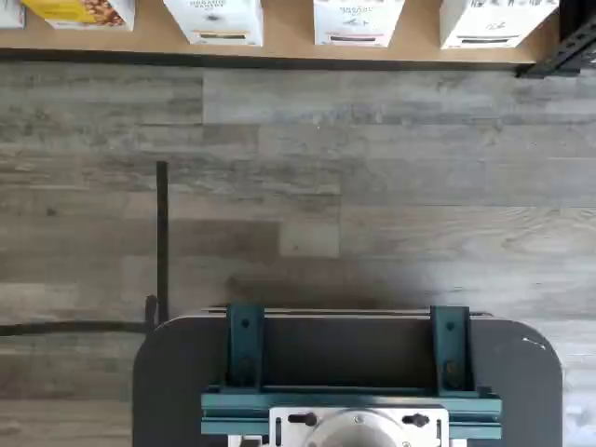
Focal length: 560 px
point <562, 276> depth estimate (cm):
97.9
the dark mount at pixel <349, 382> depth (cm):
66.0
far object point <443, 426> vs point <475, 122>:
point <475, 122>
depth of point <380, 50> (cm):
91.9
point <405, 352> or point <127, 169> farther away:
point <127, 169>
